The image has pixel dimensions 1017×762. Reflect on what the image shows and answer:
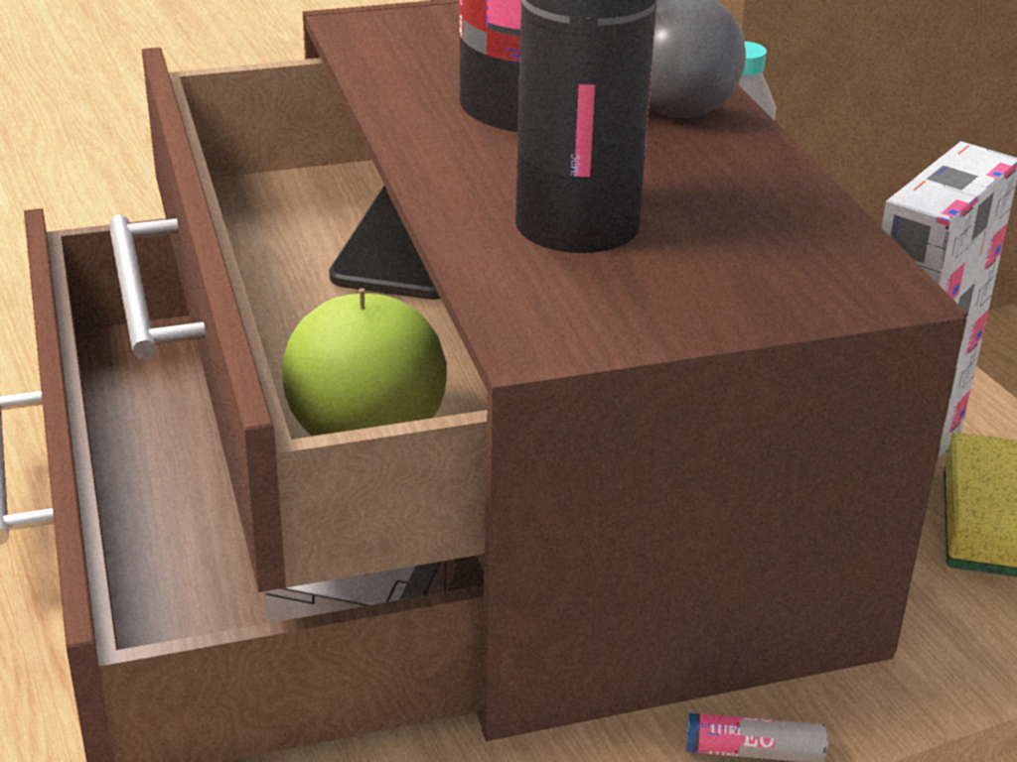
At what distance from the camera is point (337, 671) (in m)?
0.739

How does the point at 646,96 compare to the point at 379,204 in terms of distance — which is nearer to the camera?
the point at 646,96

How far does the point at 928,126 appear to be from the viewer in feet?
7.193

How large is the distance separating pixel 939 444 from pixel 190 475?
1.380ft

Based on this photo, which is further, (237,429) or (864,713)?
(864,713)

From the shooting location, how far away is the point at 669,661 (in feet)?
2.560

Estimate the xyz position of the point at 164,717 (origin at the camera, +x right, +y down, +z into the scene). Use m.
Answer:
(-0.155, 0.151, 0.725)

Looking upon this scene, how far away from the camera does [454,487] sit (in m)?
0.700

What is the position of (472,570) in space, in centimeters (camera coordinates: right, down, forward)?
(-1.9, 10.1, 86.2)

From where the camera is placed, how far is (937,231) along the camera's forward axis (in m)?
0.833

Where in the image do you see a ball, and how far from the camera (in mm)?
[694, 58], 836 mm

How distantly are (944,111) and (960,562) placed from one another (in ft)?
4.687

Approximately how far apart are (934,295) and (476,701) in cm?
28.8

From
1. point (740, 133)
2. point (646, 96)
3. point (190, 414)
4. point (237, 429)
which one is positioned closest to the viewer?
point (237, 429)

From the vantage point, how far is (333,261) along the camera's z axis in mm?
935

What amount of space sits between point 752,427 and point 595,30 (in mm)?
186

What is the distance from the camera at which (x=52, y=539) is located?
892 mm

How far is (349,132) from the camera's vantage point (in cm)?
103.0
